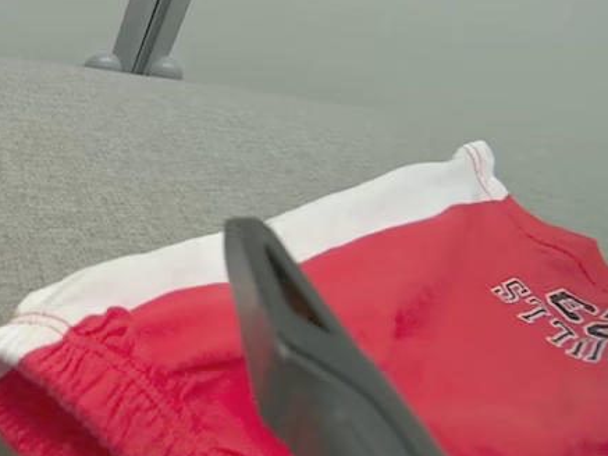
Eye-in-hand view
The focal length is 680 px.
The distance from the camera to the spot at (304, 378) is 0.080 meters.
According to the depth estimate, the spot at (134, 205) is 0.260 meters from the camera.
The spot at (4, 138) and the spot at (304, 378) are 0.225 meters apart.
